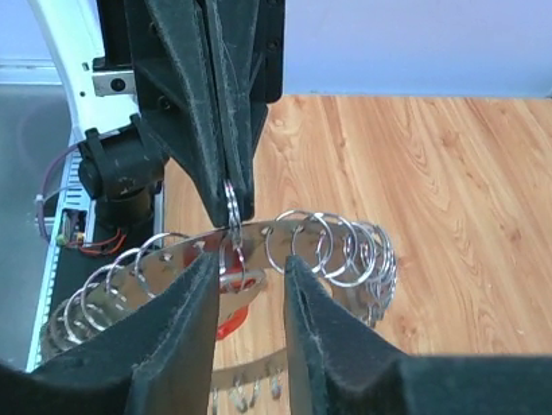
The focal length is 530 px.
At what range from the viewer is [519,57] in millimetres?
909

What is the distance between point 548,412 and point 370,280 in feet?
0.513

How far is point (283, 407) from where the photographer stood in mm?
526

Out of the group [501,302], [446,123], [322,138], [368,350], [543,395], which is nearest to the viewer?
[543,395]

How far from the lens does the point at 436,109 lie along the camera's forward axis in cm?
85.6

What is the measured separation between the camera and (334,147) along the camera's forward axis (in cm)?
77.2

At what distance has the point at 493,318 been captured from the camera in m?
0.619

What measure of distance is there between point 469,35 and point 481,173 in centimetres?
25.1

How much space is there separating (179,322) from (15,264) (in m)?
0.567

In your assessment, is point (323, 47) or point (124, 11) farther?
point (323, 47)

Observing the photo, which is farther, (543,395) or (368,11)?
(368,11)

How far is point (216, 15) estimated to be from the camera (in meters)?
0.163

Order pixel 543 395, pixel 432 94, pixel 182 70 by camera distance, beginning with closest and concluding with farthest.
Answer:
pixel 543 395 < pixel 182 70 < pixel 432 94

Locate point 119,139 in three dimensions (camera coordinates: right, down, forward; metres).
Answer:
(-0.158, -0.068, 0.524)

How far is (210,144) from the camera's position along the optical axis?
15.8 centimetres

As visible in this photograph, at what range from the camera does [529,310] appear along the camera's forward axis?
0.632 metres

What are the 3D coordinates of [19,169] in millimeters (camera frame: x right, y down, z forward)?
(-335, -50, 679)

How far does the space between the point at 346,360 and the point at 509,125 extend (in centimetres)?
87.4

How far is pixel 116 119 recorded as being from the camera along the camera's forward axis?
52.3 centimetres

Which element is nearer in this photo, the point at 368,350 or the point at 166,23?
the point at 368,350

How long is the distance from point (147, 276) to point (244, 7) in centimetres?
9.2

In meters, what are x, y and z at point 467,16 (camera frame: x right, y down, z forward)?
(0.309, -0.307, 0.835)

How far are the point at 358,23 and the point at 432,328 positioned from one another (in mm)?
487
